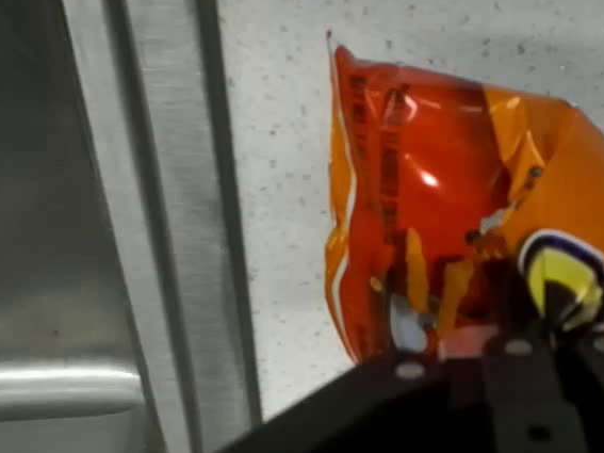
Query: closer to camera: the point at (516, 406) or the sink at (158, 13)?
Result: The point at (516, 406).
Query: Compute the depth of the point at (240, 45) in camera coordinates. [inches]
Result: Approximately 10.8 in.
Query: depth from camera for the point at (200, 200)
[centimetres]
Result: Approximately 30.4 cm.
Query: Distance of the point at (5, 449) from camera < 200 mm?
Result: No.
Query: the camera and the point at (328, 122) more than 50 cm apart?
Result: No.
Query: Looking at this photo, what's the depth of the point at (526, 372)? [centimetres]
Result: Approximately 11.6 cm.
